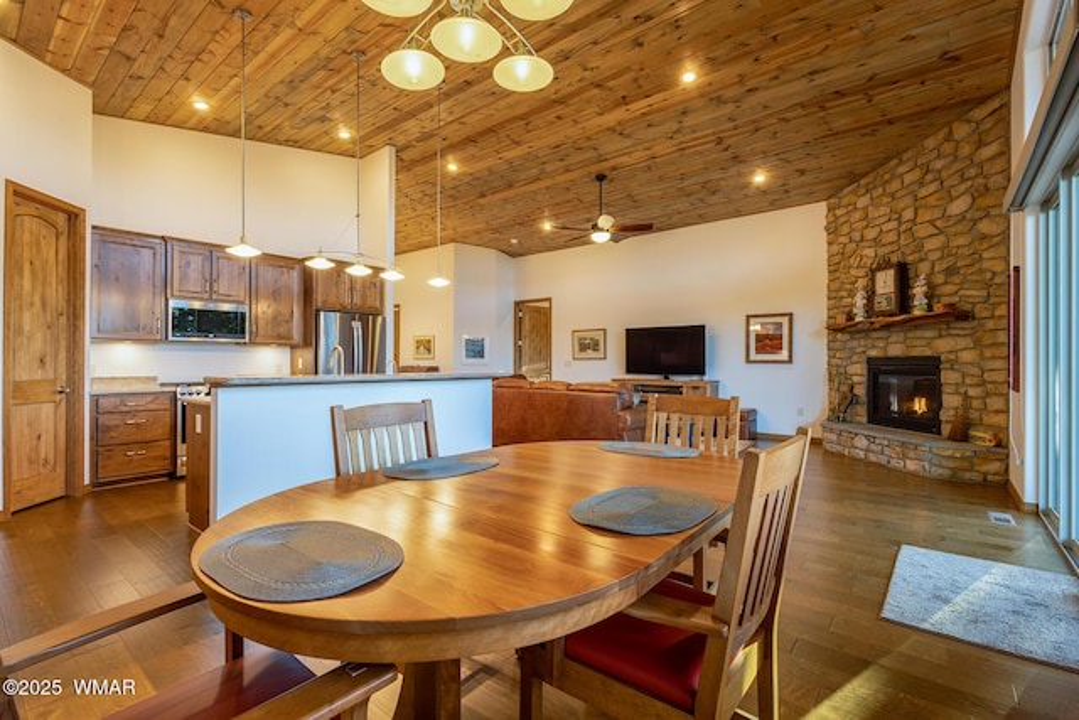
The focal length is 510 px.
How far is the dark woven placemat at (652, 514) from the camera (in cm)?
133.7
